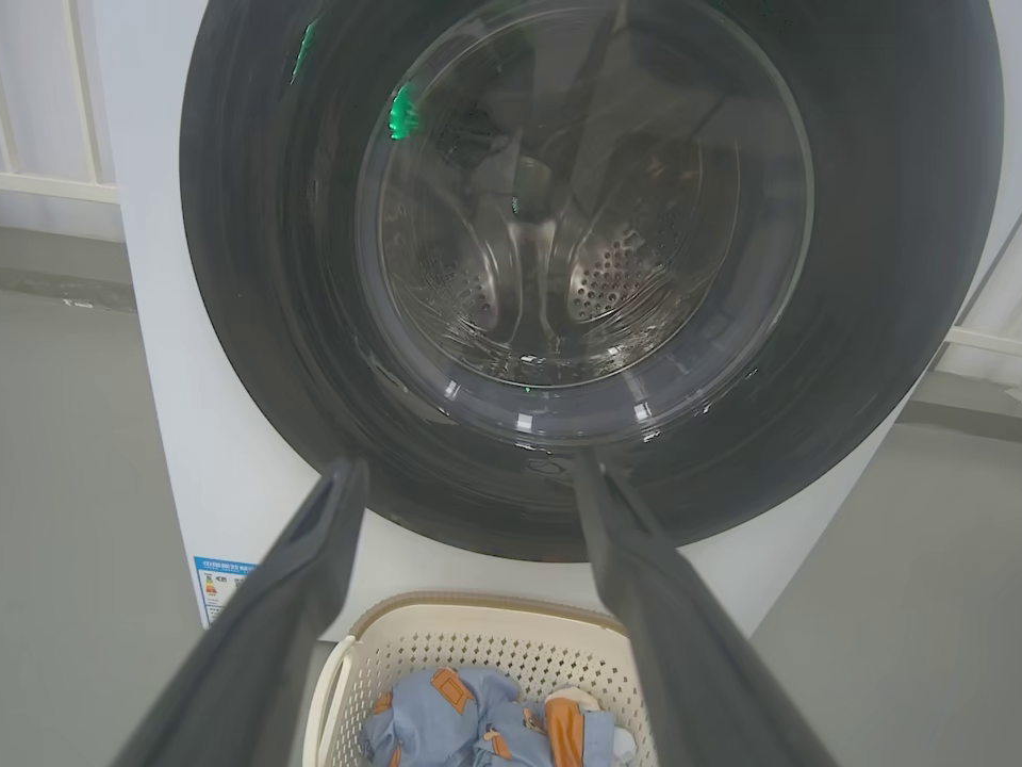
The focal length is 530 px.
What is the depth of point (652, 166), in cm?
33.9
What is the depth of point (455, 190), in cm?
34.9
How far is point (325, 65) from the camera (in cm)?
27.0
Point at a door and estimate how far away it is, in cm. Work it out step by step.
Position in the image: (252, 266)
Endpoints: (197, 281), (970, 281)
Size in the image = 970 − 197 = 773 px
True size ≈ 45.4 cm
Depth = focal length × true size ÷ size in the image = 530 × 45.4 ÷ 773 = 31.1 cm
